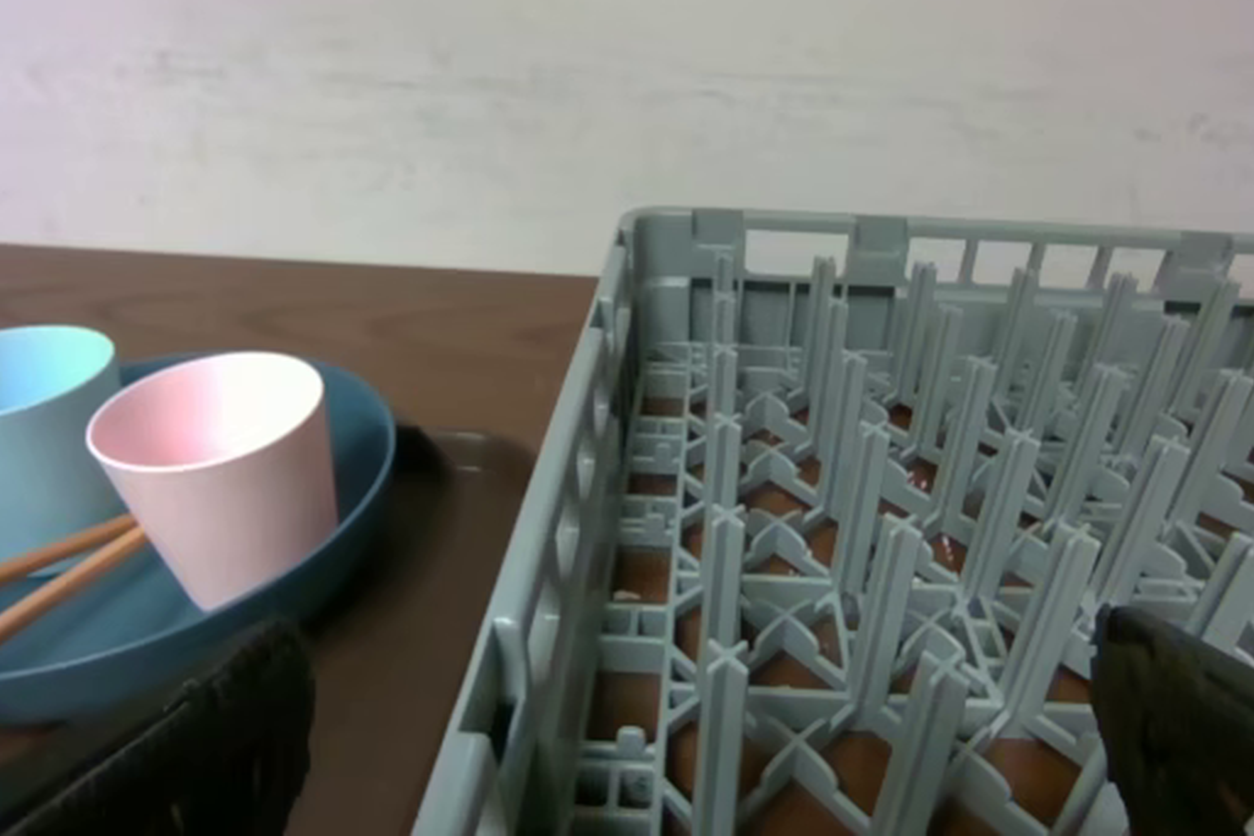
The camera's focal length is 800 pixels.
The 3D distance between the pink cup at (211,433) and the blue plate at (91,673) comes to 4.0 inches.
The pink cup at (211,433) is roughly 2.8 inches across.
Of the pair the blue plate at (91,673) and the pink cup at (211,433), the one farther out is the pink cup.
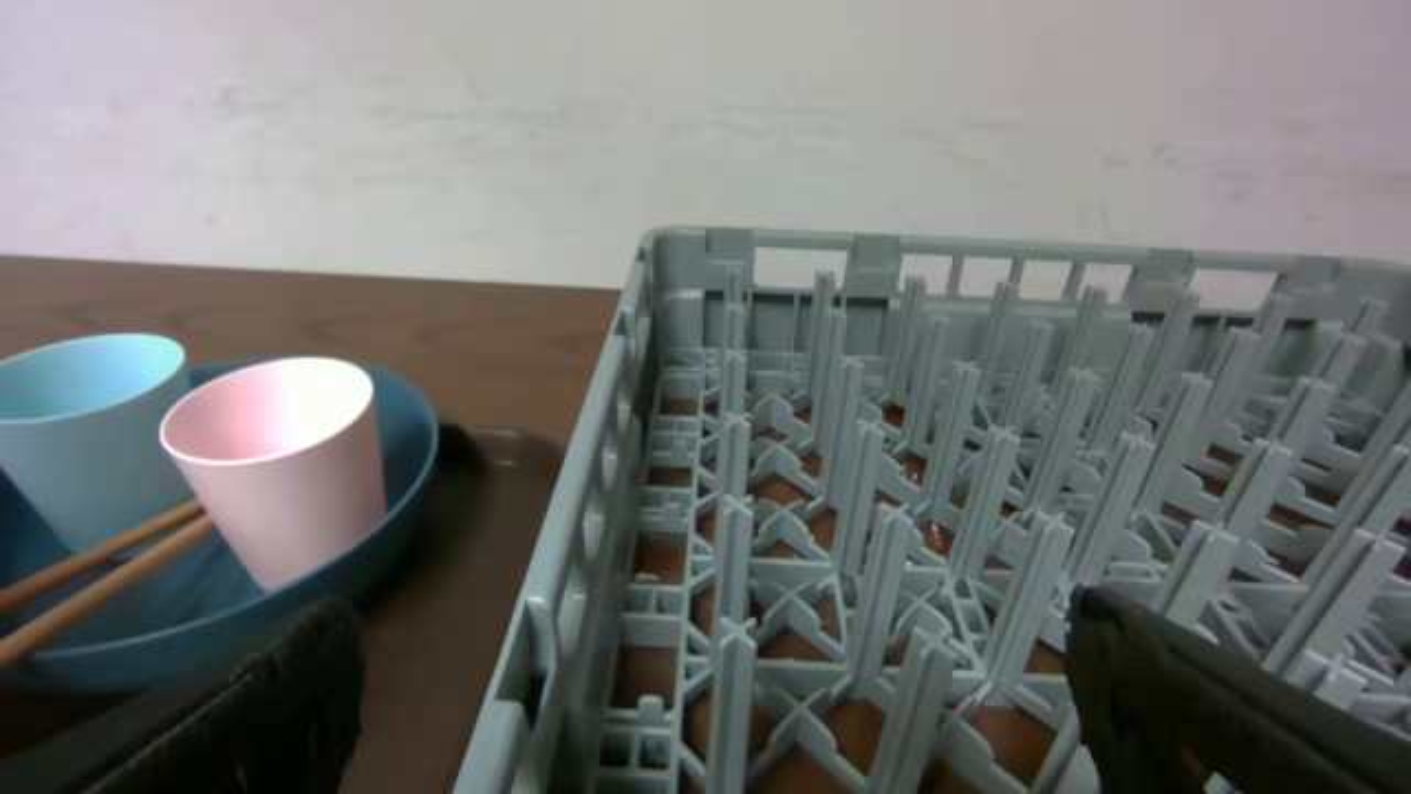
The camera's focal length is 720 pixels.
The 3D distance between the blue plate at (159,647) and the pink cup at (311,492) comes to 2.6 inches.
